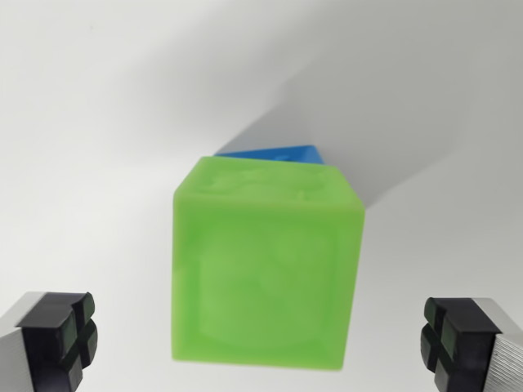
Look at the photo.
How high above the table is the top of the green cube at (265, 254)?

0.101 metres

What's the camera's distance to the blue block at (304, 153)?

0.199 metres

